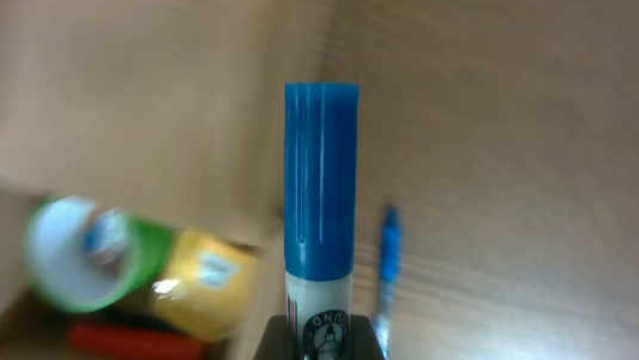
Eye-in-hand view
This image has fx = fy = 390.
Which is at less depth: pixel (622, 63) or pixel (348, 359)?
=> pixel (348, 359)
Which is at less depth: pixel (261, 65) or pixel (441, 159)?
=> pixel (261, 65)
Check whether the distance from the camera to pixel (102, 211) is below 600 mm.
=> yes
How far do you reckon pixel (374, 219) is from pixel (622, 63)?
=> 208 mm
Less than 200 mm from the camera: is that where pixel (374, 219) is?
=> no
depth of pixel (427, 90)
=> 291 mm
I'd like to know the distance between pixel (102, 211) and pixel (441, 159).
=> 270 mm
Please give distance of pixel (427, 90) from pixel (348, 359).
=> 253 mm
